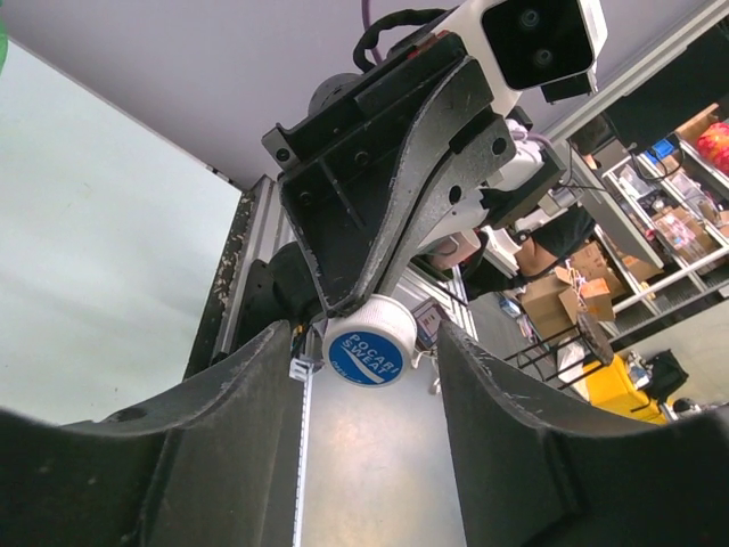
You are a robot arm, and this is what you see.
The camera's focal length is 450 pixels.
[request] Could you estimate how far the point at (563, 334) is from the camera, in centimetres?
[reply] Depth: 294 centimetres.
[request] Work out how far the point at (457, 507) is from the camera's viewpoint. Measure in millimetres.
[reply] It's 643 millimetres away.
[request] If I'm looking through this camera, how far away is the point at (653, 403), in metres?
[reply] Approximately 3.14 metres.
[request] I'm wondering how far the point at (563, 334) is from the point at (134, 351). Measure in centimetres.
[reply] My estimate is 295 centimetres.
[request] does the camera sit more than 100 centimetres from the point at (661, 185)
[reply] Yep
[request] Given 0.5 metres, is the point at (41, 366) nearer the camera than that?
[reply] Yep
